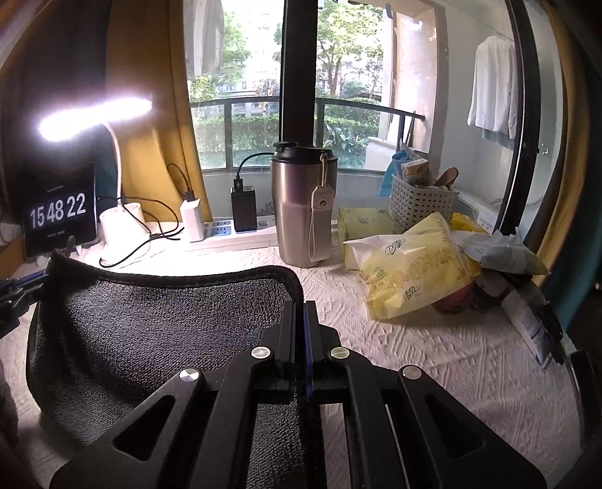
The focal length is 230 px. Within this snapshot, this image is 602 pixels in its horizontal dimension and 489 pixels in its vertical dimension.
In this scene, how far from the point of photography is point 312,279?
315 millimetres

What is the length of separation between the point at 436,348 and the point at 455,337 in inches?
1.31

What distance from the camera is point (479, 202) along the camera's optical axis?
1.570 metres

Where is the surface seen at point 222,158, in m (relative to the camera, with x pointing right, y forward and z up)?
(-0.717, 2.008, 0.833)

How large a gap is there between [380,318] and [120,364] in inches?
9.96

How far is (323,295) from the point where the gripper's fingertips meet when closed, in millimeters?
162

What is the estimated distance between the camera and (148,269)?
31.0cm

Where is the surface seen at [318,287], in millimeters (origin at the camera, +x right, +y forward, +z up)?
(27, 300, -54)

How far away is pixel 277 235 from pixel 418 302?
0.220 m

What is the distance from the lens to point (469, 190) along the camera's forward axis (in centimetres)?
187.9

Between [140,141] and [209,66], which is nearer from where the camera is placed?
[140,141]

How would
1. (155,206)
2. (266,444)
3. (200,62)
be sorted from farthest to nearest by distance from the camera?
1. (200,62)
2. (155,206)
3. (266,444)

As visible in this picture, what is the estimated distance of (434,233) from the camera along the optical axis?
20.5cm

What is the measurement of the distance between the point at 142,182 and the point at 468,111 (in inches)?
97.75

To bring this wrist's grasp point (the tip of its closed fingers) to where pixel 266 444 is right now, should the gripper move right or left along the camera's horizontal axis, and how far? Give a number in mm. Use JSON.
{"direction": "left", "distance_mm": 19}

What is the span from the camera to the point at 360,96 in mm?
2123

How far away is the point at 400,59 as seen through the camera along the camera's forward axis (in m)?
1.776

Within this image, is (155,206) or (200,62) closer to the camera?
(155,206)

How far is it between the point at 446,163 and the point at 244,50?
2.136 meters

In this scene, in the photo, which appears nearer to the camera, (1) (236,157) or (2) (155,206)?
(2) (155,206)

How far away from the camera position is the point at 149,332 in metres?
0.137

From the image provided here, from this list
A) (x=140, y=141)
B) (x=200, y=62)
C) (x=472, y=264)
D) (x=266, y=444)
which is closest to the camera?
(x=266, y=444)

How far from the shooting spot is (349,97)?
6.917 feet

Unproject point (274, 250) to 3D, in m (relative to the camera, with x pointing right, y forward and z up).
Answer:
(-0.039, 0.378, -0.008)

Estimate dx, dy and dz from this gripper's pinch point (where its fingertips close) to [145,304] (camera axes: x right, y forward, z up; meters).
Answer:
(-0.125, 0.025, -0.011)

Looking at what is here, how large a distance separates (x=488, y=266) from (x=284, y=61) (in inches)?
20.56

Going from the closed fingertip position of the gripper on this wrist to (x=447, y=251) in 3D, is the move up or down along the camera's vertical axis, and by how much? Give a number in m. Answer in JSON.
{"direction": "up", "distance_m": 0.032}
